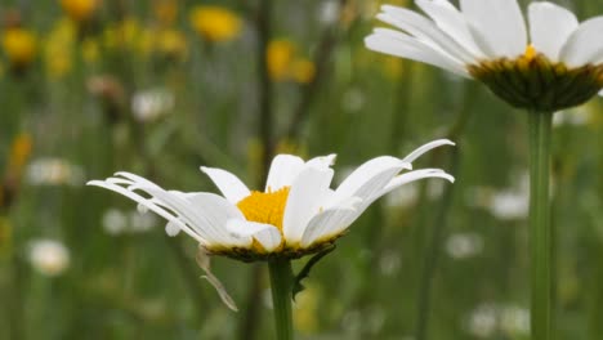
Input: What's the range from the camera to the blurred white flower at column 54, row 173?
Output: 147.4 cm or so.
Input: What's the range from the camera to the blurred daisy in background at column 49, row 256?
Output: 133.6 cm or so.
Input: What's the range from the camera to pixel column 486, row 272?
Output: 142.2 cm or so.
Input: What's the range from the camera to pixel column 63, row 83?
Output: 157.3 cm or so.
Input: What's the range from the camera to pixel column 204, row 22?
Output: 150.3 cm or so.
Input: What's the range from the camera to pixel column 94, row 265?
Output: 131.0 cm or so.
